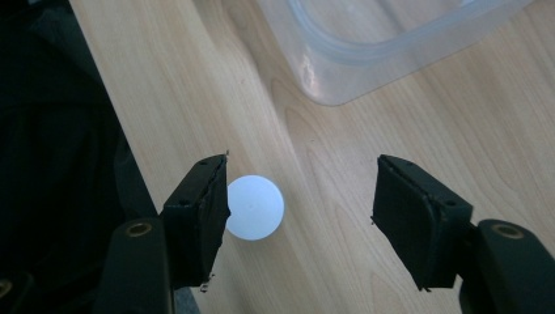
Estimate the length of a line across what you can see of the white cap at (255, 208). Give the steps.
Real size ≈ 3.9 cm
Edges: (255, 175), (255, 240)
Apparent size = 240 − 175 = 65 px
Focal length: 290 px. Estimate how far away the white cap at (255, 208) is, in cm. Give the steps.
Distance = focal length × real size / apparent size = 290 × 3.9 / 65 = 17.4 cm
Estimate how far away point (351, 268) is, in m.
0.220
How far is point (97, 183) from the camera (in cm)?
30.1
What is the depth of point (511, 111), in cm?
23.1
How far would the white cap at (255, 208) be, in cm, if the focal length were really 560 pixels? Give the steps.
Distance = focal length × real size / apparent size = 560 × 3.9 / 65 = 33.6 cm
